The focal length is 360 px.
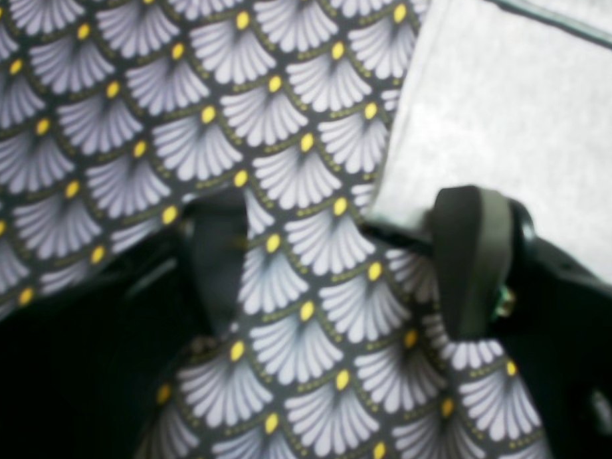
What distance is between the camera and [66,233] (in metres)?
0.140

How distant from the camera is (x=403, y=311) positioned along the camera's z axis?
0.130m

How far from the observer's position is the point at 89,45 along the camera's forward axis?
0.149 m

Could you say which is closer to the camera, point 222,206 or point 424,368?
point 222,206

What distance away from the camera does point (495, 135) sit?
0.434 feet

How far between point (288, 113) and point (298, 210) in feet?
0.126

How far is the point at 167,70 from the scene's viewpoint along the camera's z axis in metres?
0.145

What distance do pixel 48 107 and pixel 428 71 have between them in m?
0.146

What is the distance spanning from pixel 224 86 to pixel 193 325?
95mm

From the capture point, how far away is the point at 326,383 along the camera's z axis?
12.9 centimetres

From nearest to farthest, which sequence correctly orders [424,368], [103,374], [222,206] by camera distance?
[103,374], [222,206], [424,368]

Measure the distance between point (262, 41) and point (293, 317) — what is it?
0.352ft

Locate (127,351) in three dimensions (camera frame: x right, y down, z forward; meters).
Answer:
(-0.032, 0.022, 0.070)

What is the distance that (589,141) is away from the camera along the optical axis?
13.0 centimetres

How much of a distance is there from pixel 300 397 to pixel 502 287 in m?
0.084

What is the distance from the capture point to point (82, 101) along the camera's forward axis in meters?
0.146

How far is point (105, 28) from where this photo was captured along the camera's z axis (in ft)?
0.491

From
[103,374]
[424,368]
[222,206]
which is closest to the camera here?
[103,374]

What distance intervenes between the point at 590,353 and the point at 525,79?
11.6 cm

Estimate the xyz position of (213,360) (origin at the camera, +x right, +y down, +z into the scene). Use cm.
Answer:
(-3.2, 4.6, 13.1)

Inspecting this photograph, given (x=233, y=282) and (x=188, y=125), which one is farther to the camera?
(x=188, y=125)

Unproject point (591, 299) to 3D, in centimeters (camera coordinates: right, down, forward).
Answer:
(5.1, 1.2, 5.9)
